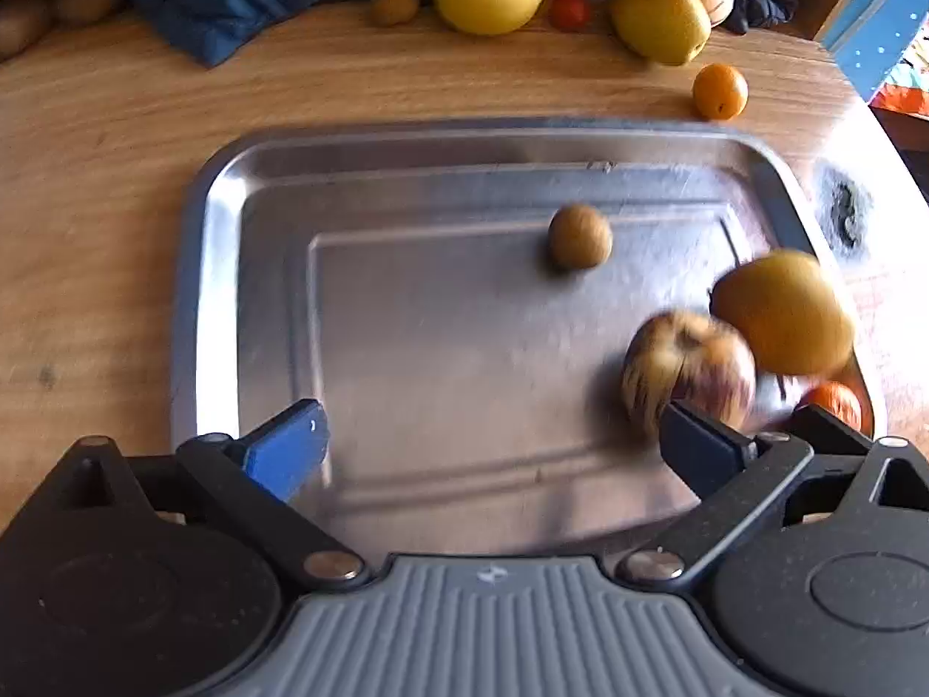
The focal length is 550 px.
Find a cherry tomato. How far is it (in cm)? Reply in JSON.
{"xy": [569, 10], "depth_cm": 30.6}
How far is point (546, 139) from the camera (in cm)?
25.2
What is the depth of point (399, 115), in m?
0.261
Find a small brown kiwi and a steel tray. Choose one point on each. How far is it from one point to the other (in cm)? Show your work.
Small brown kiwi: at (580, 236), depth ~ 22.0 cm
Steel tray: at (216, 220), depth ~ 20.4 cm
Gap in the image plane ~ 14.9 cm
Depth gap = 22.0 - 20.4 = 1.6 cm
Straight-line distance = sqrt(gap in the image plane**2 + depth gap**2) = sqrt(14.9**2 + 1.6**2) = 15.0 cm
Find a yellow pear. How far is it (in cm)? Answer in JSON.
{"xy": [660, 18], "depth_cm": 28.3}
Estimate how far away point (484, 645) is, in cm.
4.8
